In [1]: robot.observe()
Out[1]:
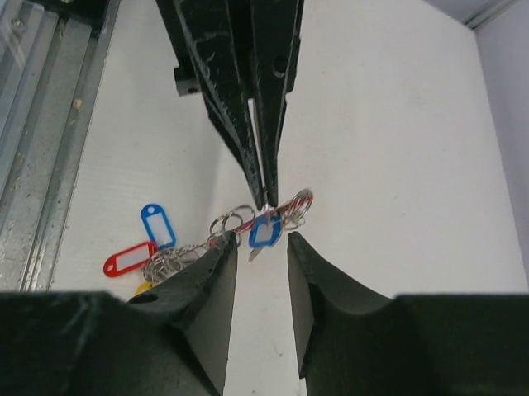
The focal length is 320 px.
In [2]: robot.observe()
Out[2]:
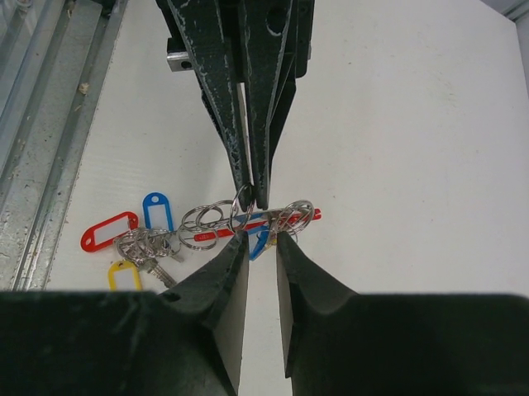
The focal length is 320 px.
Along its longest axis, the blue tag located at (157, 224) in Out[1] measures 4.5 centimeters.
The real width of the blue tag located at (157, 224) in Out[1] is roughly 2.2 centimeters.
